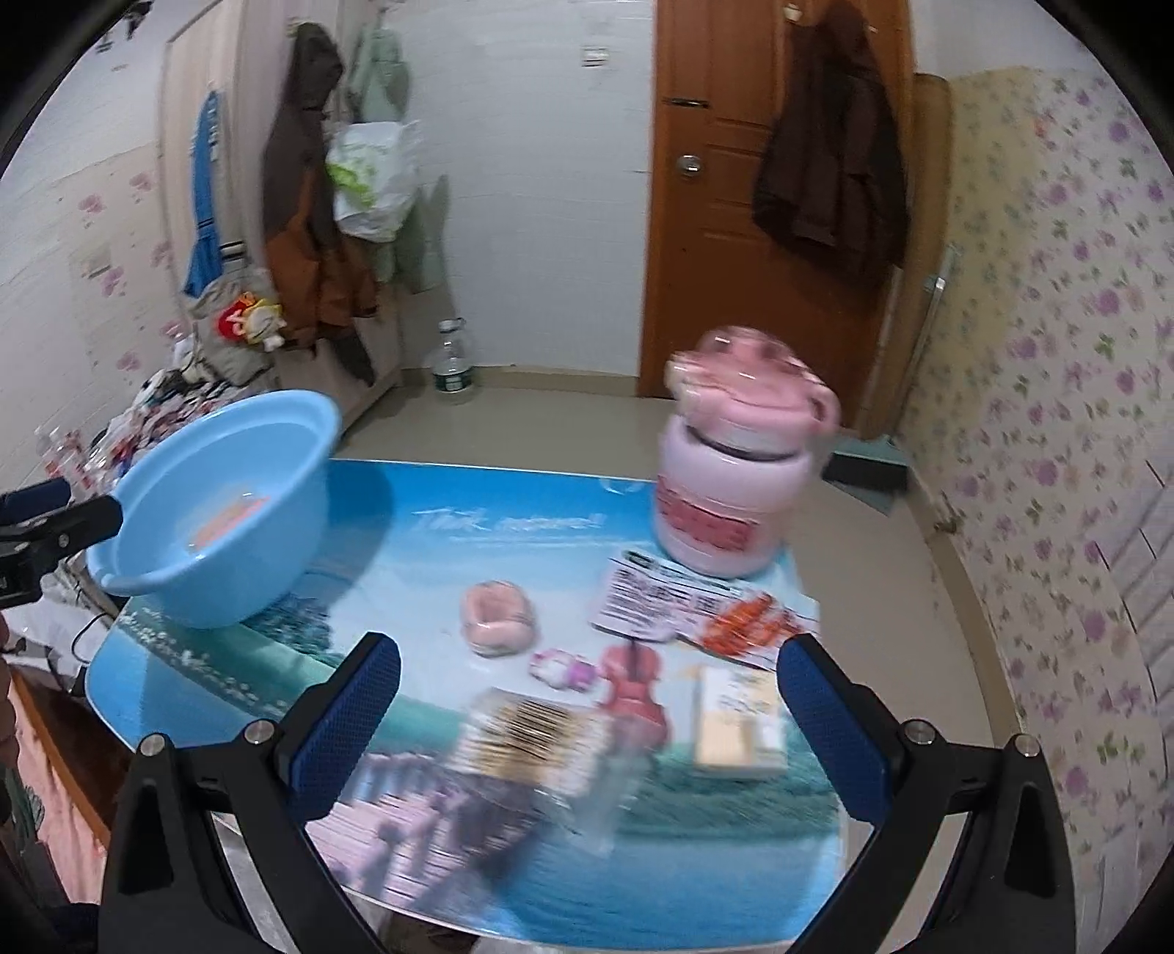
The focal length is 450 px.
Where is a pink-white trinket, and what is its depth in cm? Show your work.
Position in the image: (560, 668)
Endpoints: (531, 661), (595, 681)
Apparent span = sqrt((595 - 531)^2 + (681 - 661)^2) = 67 px
Physical span: about 3.7 cm
Distance from the camera = focal length * physical span / apparent span = 450 * 3.7 / 67 = 24.9 cm
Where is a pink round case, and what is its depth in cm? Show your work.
Position in the image: (499, 613)
Endpoints: (462, 625), (533, 613)
Apparent span = sqrt((533 - 462)^2 + (625 - 613)^2) = 72 px
Physical span: about 4.3 cm
Distance from the camera = focal length * physical span / apparent span = 450 * 4.3 / 72 = 26.9 cm
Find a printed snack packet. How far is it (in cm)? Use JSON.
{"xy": [690, 605], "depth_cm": 28.8}
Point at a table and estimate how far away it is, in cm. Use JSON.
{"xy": [456, 543], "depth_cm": 33.6}
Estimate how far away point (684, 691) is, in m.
0.243
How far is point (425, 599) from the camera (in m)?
0.291
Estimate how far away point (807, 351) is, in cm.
144.3
